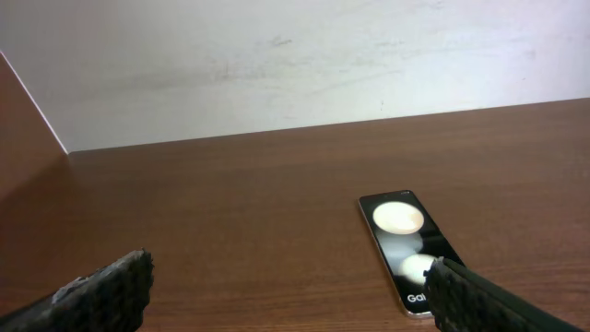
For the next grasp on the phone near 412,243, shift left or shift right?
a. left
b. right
b
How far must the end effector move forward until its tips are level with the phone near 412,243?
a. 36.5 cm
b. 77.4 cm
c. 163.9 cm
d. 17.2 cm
d
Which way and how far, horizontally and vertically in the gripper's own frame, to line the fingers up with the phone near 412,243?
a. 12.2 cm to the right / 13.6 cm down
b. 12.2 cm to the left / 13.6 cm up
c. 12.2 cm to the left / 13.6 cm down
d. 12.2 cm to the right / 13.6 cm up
a
